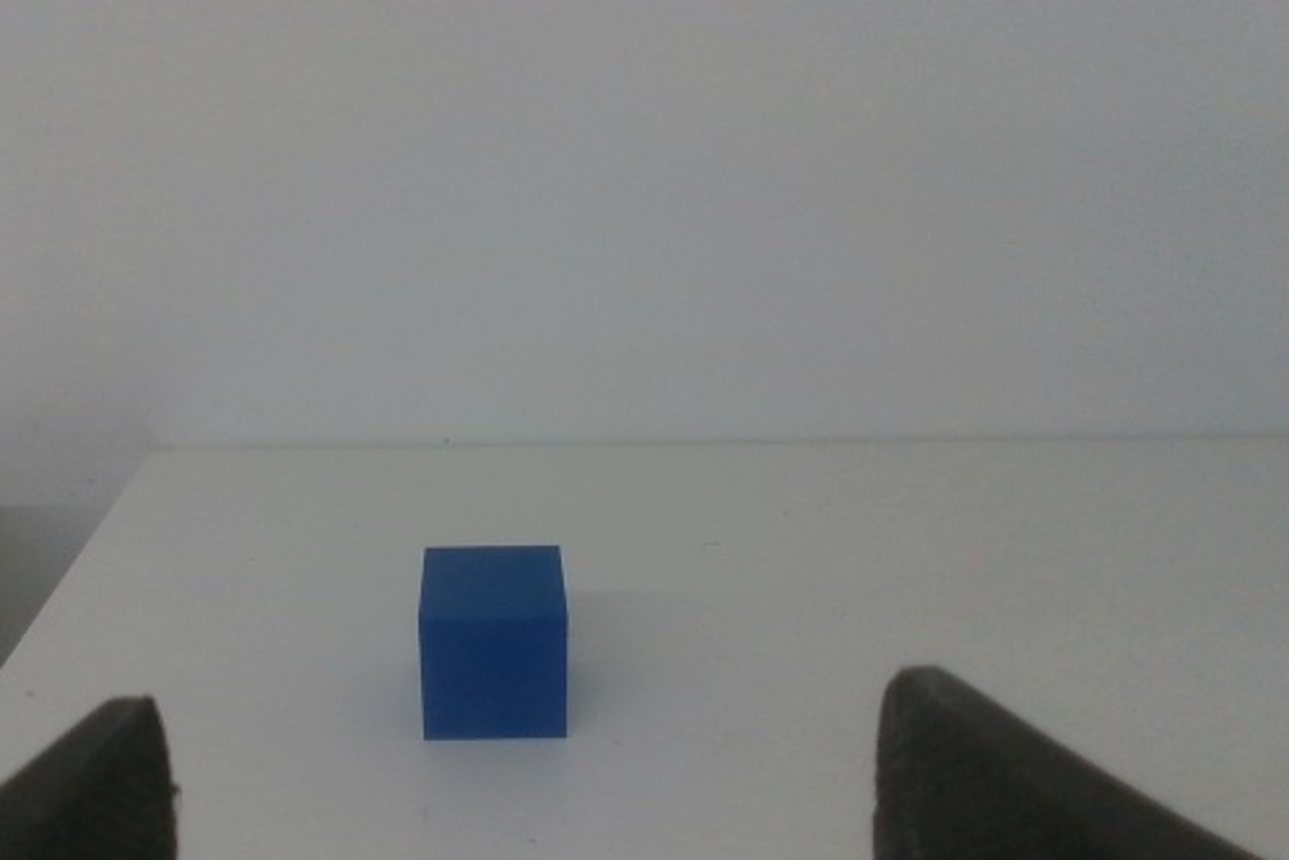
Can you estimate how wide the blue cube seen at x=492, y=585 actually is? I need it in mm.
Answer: Roughly 50 millimeters
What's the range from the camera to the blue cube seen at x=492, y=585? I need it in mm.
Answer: Roughly 418 millimeters
